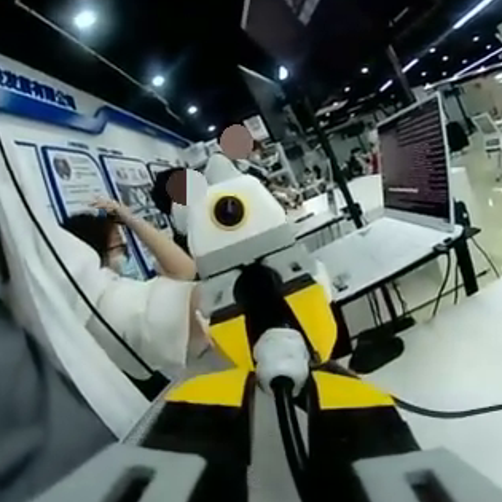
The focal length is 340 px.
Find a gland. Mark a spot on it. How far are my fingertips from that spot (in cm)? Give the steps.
Where the fingertips would meet: pixel (295, 378), depth ≈ 12.5 cm
Gland: pixel (282, 356), depth ≈ 11.6 cm
Ahead = object depth - fingertip depth = 11.6 - 12.5 = -0.9 cm
Right of the fingertips ≈ -0.5 cm
Down from the fingertips ≈ -1.4 cm
Total distance = sqrt(ahead^2 + right^2 + down^2) = sqrt((-0.9)^2 + (-0.5)^2 + (-1.4)^2) = 1.7 cm
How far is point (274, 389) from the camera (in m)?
0.109
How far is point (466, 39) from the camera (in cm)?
462.3
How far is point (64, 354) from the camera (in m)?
0.222
